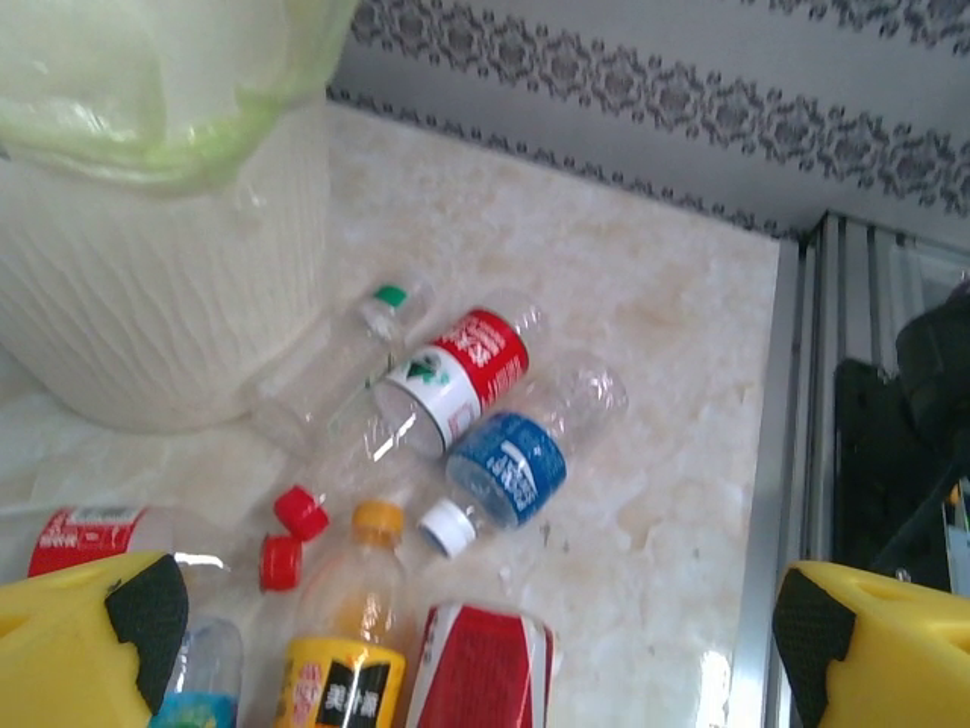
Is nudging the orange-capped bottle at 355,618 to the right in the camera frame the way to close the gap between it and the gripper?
Yes
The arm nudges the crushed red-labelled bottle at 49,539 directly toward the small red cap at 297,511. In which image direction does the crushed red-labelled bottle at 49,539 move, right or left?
Right
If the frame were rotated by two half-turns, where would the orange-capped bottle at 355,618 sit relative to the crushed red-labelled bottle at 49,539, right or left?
Right
